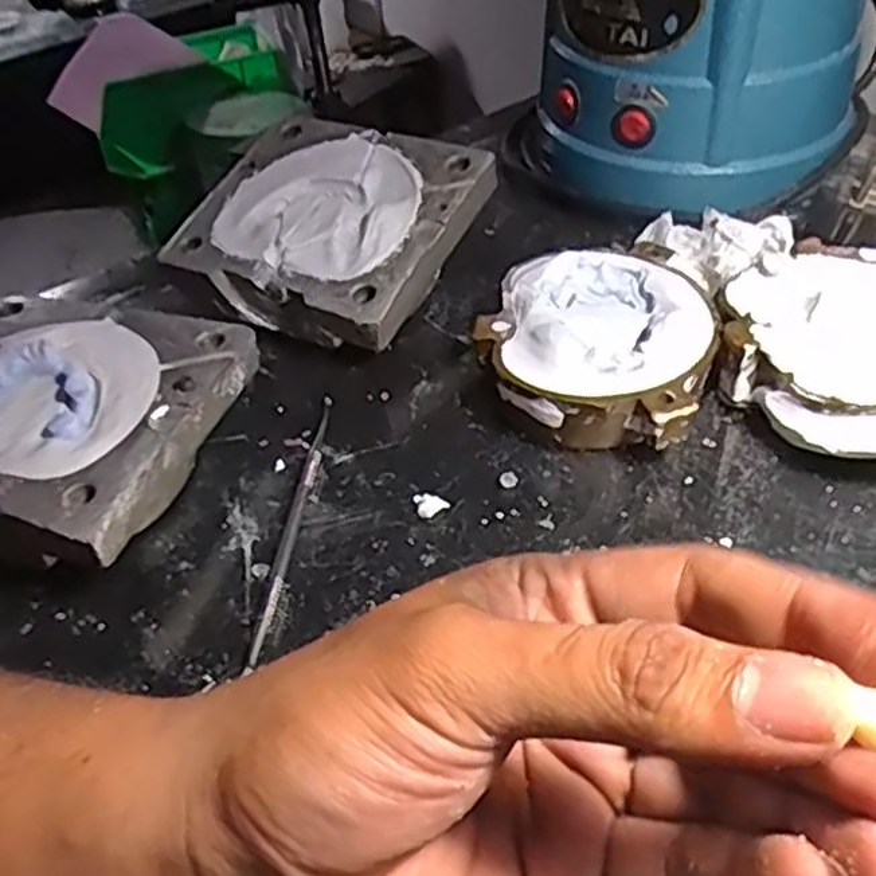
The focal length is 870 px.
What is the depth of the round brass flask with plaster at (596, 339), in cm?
36.2
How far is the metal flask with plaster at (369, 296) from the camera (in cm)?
41.4
